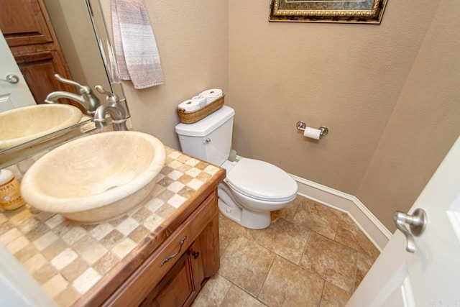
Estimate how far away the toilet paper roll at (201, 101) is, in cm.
125.2
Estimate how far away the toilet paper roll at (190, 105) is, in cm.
118.8
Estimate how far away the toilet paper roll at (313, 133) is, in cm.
146.1
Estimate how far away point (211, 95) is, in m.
1.343
